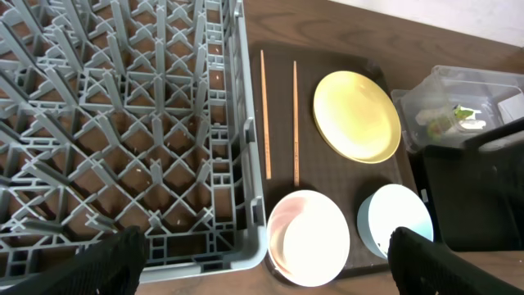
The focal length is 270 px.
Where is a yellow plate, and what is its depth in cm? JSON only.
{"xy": [357, 121], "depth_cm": 49.7}
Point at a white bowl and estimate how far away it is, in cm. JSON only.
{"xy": [391, 209], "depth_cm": 44.2}
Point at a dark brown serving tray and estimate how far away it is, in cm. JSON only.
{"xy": [346, 179], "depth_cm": 44.9}
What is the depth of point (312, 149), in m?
0.448
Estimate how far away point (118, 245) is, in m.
0.084
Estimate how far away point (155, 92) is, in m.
0.379
